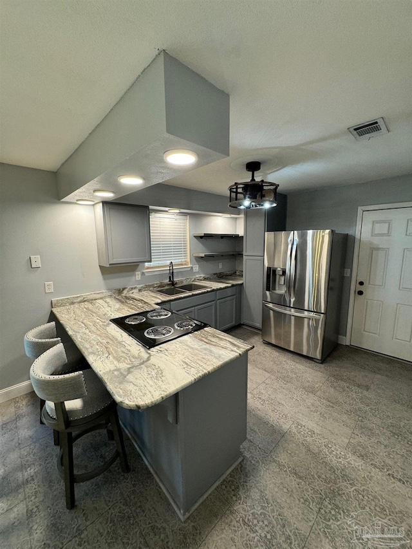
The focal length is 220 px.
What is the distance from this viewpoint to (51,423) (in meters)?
1.33

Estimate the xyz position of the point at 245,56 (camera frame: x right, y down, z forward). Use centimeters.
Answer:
(18, -98, 98)

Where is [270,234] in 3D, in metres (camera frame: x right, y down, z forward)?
(0.97, -0.60, 3.32)

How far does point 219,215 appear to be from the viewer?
13.7 ft

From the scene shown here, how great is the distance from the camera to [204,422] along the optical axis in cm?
136

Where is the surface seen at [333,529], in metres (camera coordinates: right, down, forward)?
(0.73, 1.46, 1.26)

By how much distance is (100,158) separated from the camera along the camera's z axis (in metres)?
1.50

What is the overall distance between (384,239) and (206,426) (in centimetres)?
331

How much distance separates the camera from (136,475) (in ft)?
5.10

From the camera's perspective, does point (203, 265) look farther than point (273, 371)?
Yes

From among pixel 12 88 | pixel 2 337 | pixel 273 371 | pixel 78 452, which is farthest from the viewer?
pixel 273 371

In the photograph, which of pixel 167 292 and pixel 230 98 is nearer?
pixel 230 98

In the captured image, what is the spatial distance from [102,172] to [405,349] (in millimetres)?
4110

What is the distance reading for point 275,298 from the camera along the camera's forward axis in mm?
3342

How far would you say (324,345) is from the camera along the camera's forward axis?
9.79 ft

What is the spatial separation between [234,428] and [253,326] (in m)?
2.52

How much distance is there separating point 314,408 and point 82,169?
3.05 metres

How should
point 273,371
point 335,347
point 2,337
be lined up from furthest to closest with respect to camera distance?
point 335,347 → point 273,371 → point 2,337

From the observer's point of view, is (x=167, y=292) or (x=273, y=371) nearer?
(x=273, y=371)

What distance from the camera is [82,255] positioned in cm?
268

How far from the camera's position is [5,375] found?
7.61 ft

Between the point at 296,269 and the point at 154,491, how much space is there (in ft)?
8.97

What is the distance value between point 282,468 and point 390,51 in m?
2.49
